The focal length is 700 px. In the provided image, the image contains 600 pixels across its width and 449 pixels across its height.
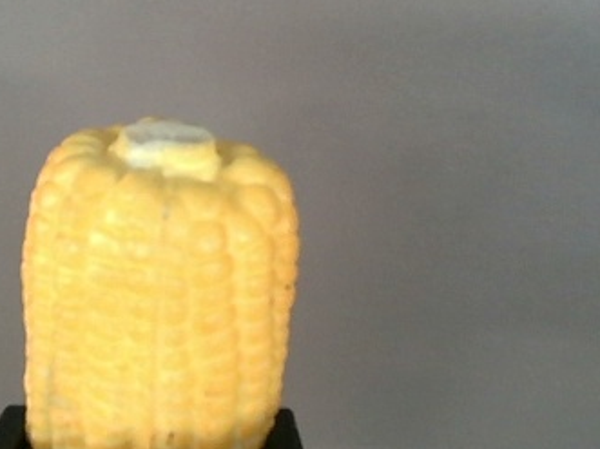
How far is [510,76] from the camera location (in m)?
0.288

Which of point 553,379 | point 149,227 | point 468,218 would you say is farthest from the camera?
point 553,379

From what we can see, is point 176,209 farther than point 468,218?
No

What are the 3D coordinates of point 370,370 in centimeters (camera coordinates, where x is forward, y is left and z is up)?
(33.5, -3.1, -6.7)

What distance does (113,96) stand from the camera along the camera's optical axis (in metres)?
0.274

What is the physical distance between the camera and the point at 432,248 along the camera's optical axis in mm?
314

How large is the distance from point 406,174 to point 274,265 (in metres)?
0.186

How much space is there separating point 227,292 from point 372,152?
0.615 feet

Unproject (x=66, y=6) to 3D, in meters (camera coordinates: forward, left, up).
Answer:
(0.259, 0.091, 0.085)

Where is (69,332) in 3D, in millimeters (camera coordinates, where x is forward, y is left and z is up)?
(114, 39, -18)

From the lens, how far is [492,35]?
28.1cm

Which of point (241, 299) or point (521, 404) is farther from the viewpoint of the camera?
point (521, 404)

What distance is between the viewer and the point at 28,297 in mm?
118

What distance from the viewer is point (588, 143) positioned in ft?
0.991

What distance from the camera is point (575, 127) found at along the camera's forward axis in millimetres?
299

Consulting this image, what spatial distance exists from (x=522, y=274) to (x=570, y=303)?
2.7 cm

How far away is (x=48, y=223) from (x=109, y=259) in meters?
0.014

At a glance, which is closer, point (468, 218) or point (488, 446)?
point (468, 218)

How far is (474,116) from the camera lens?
293 millimetres

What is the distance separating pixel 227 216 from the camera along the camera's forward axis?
11.3 centimetres

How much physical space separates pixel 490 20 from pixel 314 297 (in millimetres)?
135

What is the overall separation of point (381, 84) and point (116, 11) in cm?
10.8

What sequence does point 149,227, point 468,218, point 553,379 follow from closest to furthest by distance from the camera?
point 149,227 → point 468,218 → point 553,379
